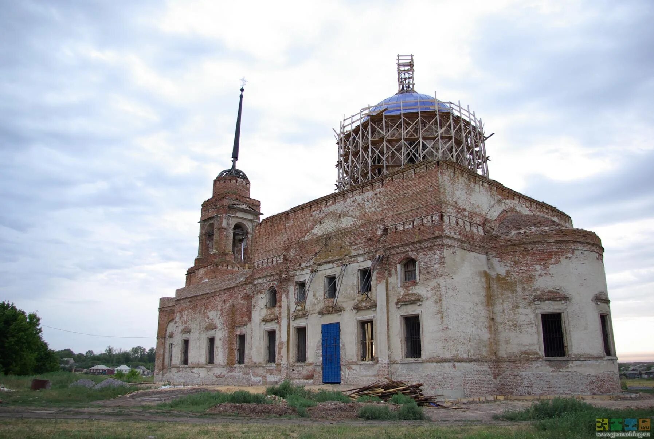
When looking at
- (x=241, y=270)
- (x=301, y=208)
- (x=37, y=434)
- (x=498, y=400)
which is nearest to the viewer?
(x=37, y=434)

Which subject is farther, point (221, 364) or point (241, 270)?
point (241, 270)

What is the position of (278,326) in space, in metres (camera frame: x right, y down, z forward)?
(-2.10, 4.69, 22.84)

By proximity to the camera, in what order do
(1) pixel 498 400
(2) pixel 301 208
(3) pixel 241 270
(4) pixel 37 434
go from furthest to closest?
1. (3) pixel 241 270
2. (2) pixel 301 208
3. (1) pixel 498 400
4. (4) pixel 37 434

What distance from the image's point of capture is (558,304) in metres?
17.2

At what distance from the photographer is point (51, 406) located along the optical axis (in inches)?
649

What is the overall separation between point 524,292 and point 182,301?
819 inches

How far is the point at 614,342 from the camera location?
17.8m

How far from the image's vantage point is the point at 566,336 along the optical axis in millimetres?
16922

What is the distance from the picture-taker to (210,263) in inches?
1326

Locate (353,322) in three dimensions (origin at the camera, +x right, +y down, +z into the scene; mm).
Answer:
(996, 3862, 19594)

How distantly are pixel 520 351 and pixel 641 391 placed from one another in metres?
5.50

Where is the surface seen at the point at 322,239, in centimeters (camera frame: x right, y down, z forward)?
(-17, 85, 2189)

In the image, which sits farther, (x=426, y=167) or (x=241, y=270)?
(x=241, y=270)

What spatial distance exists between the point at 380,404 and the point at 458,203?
7.72 meters

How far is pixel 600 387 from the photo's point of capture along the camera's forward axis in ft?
53.9

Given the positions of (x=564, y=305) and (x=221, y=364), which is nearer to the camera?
(x=564, y=305)

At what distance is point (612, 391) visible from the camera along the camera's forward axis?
1662cm

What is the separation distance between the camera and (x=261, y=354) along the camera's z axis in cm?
2359

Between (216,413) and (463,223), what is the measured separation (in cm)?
1031

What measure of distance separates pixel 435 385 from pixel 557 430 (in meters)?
7.66

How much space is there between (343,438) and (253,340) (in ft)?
52.2

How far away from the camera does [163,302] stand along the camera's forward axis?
3534 centimetres
